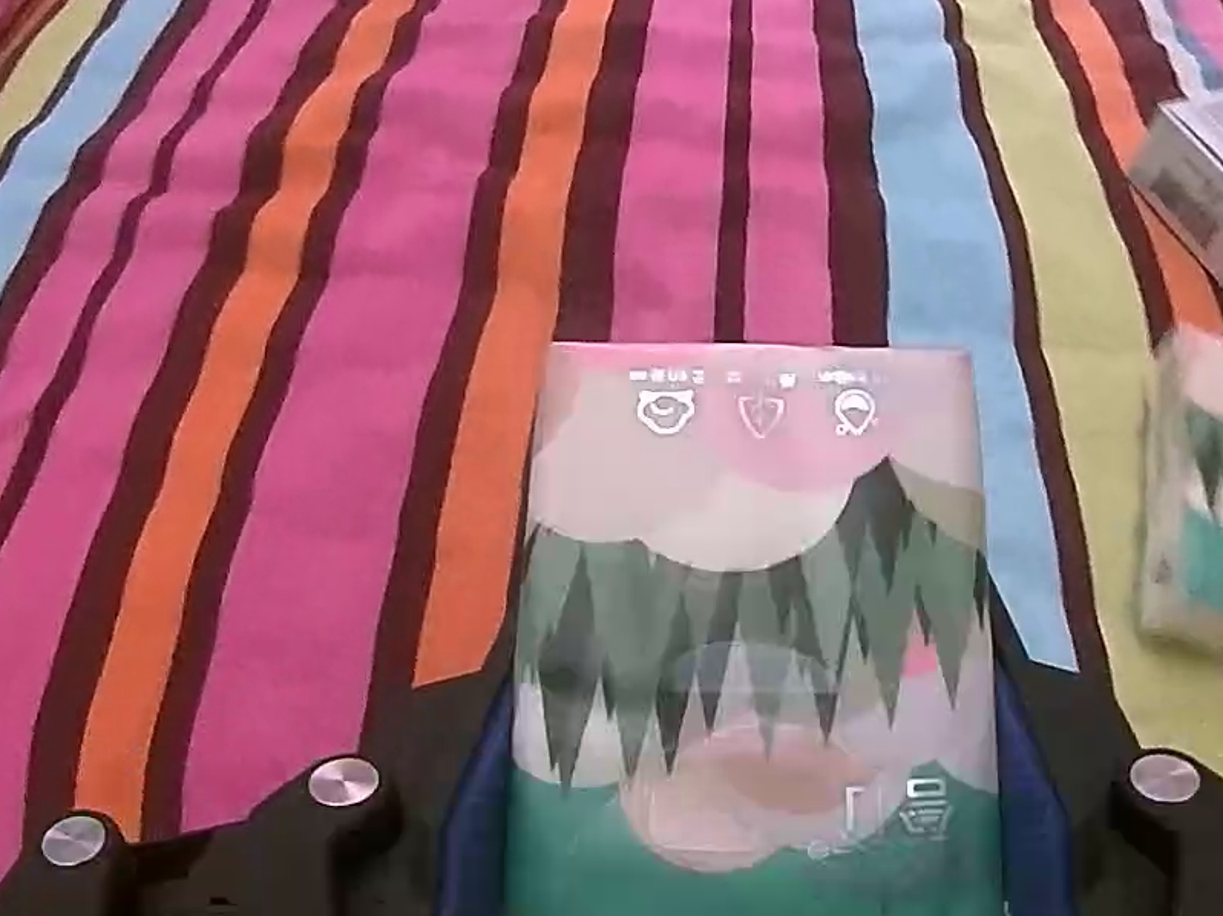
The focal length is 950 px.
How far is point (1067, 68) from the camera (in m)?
0.293
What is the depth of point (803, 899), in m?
0.082
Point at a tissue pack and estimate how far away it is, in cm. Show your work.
Position in the image: (753, 657)
Endpoints: (512, 657), (992, 657)
Apparent size = 992 − 512 = 480 px
Actual size ≈ 4.9 cm
Distance from the camera = focal length × actual size / apparent size = 950 × 4.9 / 480 = 9.7 cm
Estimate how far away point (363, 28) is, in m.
0.271
